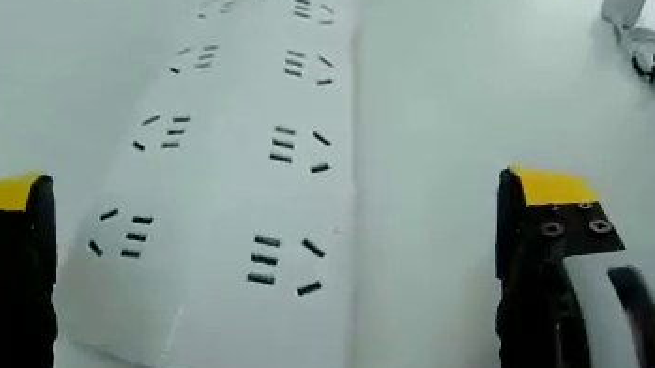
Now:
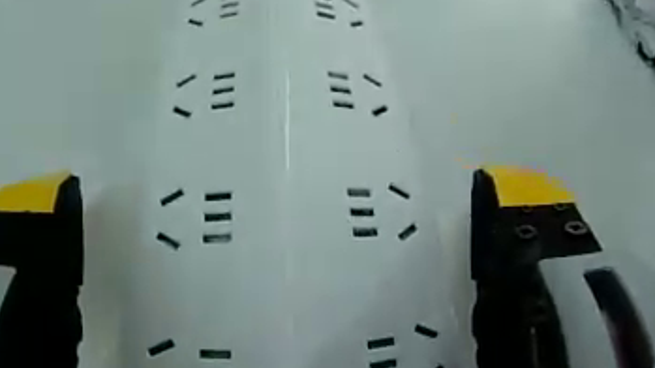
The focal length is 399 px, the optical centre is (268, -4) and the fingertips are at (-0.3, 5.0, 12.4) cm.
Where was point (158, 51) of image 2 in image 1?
[175, 44]
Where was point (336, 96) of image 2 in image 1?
[289, 66]
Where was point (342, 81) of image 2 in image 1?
[297, 58]
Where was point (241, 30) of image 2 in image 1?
[230, 21]
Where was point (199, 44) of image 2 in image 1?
[198, 29]
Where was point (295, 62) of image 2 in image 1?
[263, 42]
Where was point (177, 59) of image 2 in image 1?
[179, 39]
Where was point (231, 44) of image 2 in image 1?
[221, 29]
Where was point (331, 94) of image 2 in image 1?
[284, 65]
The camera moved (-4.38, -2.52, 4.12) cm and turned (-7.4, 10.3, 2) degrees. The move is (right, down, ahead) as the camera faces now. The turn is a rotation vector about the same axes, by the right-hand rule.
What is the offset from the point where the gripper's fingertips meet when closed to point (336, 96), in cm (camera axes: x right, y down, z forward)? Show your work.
Match in image 1: (289, 66)
Lens distortion: small
With the camera's turn undone = (289, 66) rotated by (7.4, -10.3, -2) degrees = (219, 14)
Disparity in x = 219 - 336 = -117 px
Pixels from centre = 219 - 268 = -49 px
Depth = (focal length · move right - pixels from centre · move ahead) / disparity = (399 · (-4.38) - (-49) · 4.12) / (-117) = (-1747.62 - (-201.88)) / (-117) = -1545.74 / (-117) = 13.2 cm
Right of the camera = (x - centre x) · depth / focal length = (336 - 268) · 13.2 / 399 = 2.2 cm
Down from the camera = (y - centre y) · depth / focal length = (96 - (-4)) · 13.2 / 399 = 3.3 cm
Offset = (right, down, depth) - fingertips = (2.2, 3.3, 13.2) - (-0.3, 5.0, 12.4) = (2.5, -1.7, 0.8) cm
If I closed now, would that point be between the fingertips? maybe
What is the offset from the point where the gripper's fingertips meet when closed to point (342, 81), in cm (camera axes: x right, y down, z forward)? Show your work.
Match in image 1: (297, 58)
Lens distortion: small
With the camera's turn undone = (297, 58) rotated by (7.4, -10.3, -2) degrees = (226, 6)
Disparity in x = 226 - 342 = -116 px
Pixels from centre = 226 - 268 = -42 px
Depth = (focal length · move right - pixels from centre · move ahead) / disparity = (399 · (-4.38) - (-42) · 4.12) / (-116) = (-1747.62 - (-173.04)) / (-116) = -1574.58 / (-116) = 13.6 cm
Right of the camera = (x - centre x) · depth / focal length = (342 - 268) · 13.6 / 399 = 2.5 cm
Down from the camera = (y - centre y) · depth / focal length = (81 - (-4)) · 13.6 / 399 = 2.9 cm
Offset = (right, down, depth) - fingertips = (2.5, 2.9, 13.6) - (-0.3, 5.0, 12.4) = (2.8, -2.1, 1.2) cm
If I closed now, would that point be between the fingertips? no
